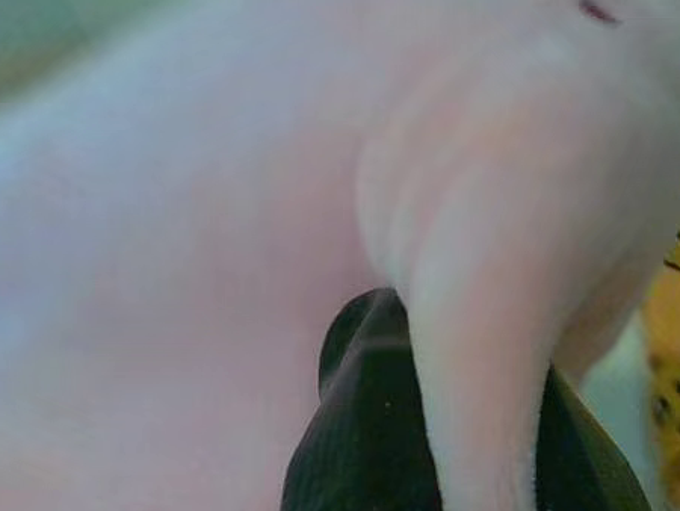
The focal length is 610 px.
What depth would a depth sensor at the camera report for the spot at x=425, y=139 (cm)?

8.7cm

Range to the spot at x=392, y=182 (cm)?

8.8cm

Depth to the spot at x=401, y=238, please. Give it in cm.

7.5cm

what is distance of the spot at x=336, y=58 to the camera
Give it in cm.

11.6cm

